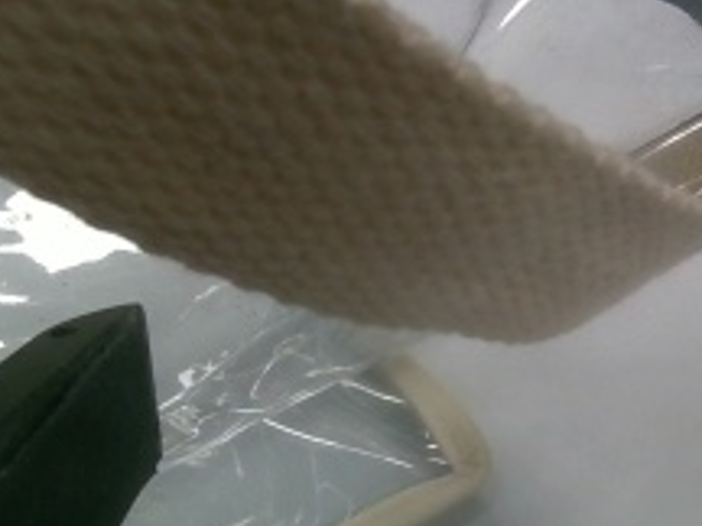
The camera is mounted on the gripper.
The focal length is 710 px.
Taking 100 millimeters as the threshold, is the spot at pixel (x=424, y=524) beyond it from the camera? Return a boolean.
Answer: true
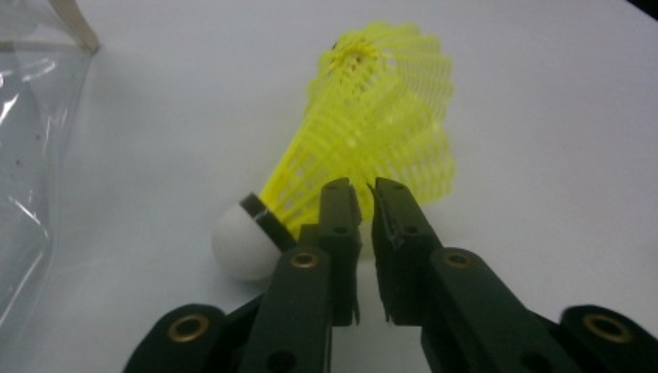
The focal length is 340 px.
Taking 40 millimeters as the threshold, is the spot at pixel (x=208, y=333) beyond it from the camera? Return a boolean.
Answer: true
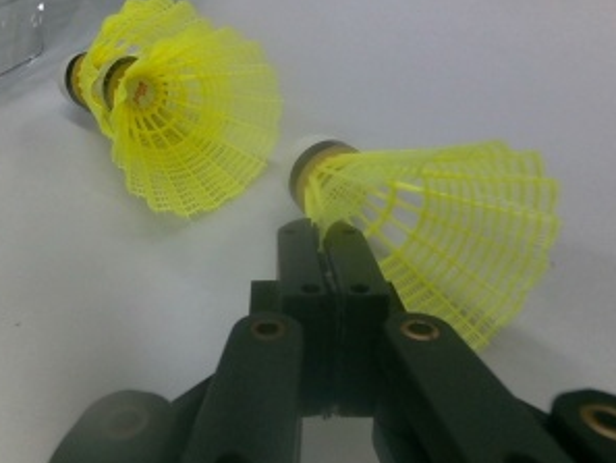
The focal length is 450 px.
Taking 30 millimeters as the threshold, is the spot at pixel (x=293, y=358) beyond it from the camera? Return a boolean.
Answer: true
